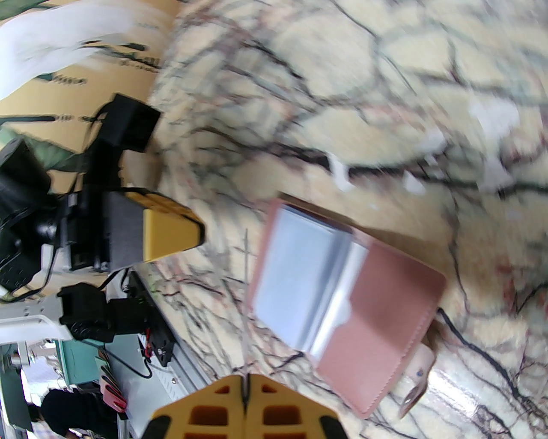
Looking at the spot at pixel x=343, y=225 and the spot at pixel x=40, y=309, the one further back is the spot at pixel x=40, y=309.
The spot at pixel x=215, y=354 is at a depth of 0.300 meters.
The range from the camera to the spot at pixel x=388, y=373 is 0.131 meters.
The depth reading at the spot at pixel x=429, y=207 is 0.144 meters.
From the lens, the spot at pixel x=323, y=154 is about 0.208 meters away.
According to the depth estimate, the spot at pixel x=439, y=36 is 0.127 meters from the camera.
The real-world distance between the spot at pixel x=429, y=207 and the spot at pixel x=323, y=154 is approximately 0.092 meters.
